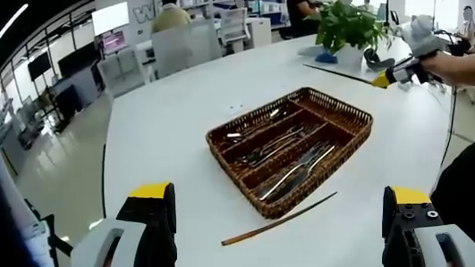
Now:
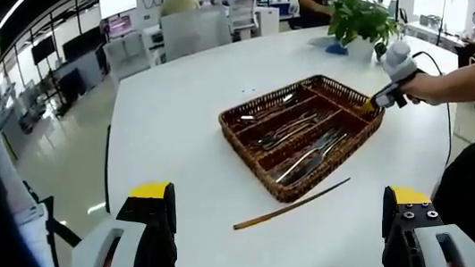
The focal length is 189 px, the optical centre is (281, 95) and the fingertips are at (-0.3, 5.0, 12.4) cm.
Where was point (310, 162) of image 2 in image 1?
[296, 177]
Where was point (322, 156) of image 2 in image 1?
[308, 171]
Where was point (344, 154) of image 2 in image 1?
[330, 168]
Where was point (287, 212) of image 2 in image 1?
[272, 228]
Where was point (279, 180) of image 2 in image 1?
[264, 197]
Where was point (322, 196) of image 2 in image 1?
[308, 212]
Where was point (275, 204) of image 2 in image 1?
[260, 220]
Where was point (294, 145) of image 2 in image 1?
[280, 161]
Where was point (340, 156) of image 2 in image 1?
[325, 171]
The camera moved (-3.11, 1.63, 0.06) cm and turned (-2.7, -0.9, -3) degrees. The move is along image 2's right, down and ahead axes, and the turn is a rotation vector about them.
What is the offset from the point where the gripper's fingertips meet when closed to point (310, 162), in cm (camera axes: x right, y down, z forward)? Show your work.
Match in image 1: (296, 177)
Lens distortion: too large to triangulate
Depth by eye ≈ 35.9 cm
Right of the camera ≈ 5.8 cm
Down from the camera ≈ 13.2 cm
From the fingertips = (right, down, depth) − fingertips = (5.8, 13.2, 35.9) − (-0.3, 5.0, 12.4) = (6.1, 8.2, 23.5) cm
Between the fingers? no
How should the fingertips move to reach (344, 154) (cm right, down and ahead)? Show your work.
Match in image 1: (330, 168)
Lens distortion: too large to triangulate
Depth by eye ≈ 34.5 cm
Right of the camera ≈ 12.4 cm
Down from the camera ≈ 11.4 cm
From the fingertips = (right, down, depth) − fingertips = (12.4, 11.4, 34.5) − (-0.3, 5.0, 12.4) = (12.7, 6.4, 22.1) cm
Between the fingers? no
